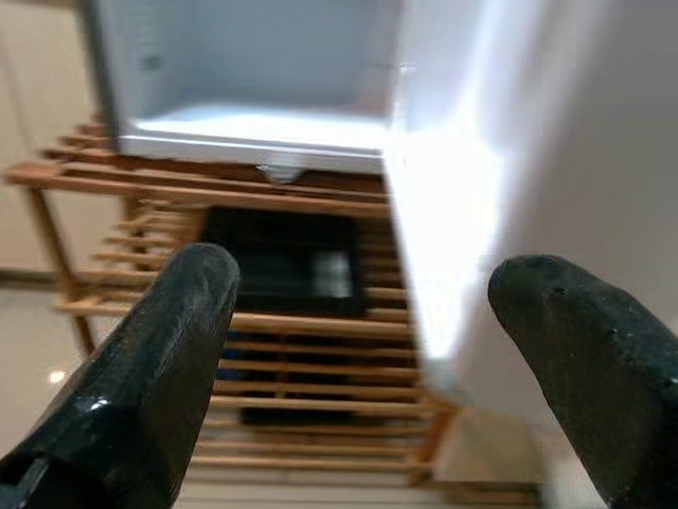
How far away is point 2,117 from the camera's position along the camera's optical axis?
88.0 cm

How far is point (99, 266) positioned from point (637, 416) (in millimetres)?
652

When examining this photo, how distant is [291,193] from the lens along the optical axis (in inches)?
18.45

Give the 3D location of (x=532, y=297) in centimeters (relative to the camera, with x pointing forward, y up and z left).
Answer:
(8.6, -1.0, -4.0)

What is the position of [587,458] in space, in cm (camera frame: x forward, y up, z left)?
(7.4, -3.6, -4.4)

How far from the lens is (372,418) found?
89.3cm

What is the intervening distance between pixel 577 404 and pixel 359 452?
33.74 inches

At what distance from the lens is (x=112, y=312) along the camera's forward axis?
53.4 centimetres

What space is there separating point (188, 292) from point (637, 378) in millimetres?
72

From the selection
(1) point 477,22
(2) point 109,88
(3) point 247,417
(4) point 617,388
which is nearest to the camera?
(4) point 617,388

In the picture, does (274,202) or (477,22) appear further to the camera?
(274,202)

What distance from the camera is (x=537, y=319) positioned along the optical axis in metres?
0.085

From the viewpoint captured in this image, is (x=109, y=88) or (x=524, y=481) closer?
(x=109, y=88)

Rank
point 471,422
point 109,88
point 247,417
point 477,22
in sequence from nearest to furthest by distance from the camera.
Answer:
point 477,22
point 109,88
point 471,422
point 247,417

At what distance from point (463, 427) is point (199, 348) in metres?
0.732

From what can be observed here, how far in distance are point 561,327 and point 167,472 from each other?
0.071 meters

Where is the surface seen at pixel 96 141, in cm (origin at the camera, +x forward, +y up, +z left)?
(52.5, 13.3, 29.9)

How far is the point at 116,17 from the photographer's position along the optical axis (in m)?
0.418

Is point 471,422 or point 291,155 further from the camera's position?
point 471,422

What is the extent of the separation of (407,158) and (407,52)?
9.1 centimetres

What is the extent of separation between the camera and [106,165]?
0.492 metres

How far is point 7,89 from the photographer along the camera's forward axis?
2.792 feet

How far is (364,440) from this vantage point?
868 millimetres
